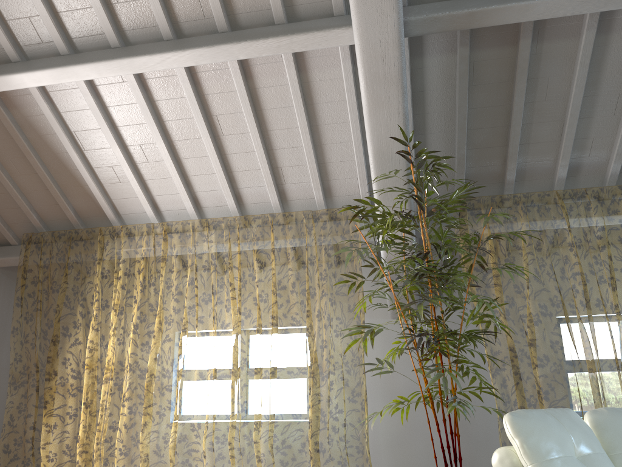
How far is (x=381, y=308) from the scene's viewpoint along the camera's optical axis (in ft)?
18.2

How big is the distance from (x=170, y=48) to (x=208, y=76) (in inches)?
17.4

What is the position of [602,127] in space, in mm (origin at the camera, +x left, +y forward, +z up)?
(-2364, 4372, 855)

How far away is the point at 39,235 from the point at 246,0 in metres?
12.9

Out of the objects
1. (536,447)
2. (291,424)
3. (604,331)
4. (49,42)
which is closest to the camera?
(536,447)

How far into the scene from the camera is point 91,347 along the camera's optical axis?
861 inches

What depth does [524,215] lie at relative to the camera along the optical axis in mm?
10221

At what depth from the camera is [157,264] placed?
14.4 metres

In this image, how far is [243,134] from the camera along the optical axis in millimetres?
4668

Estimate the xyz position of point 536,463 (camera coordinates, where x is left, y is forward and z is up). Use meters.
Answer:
(-0.85, 2.04, -0.87)

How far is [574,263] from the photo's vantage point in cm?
966

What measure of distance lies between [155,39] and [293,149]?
1423mm

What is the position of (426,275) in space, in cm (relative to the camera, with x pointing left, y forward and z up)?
(-74, 345, -27)

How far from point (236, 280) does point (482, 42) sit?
32.9 ft

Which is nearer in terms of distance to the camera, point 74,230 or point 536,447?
point 536,447

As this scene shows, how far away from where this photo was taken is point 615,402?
8784 millimetres

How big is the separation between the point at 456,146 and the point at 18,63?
3.57m

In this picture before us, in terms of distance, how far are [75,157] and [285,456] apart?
8.83 meters

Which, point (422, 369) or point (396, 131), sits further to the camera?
point (396, 131)

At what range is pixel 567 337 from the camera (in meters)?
9.39

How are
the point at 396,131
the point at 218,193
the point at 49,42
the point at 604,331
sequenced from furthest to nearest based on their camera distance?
the point at 604,331
the point at 218,193
the point at 49,42
the point at 396,131

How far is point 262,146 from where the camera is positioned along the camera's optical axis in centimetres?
467

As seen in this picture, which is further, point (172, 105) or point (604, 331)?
point (604, 331)
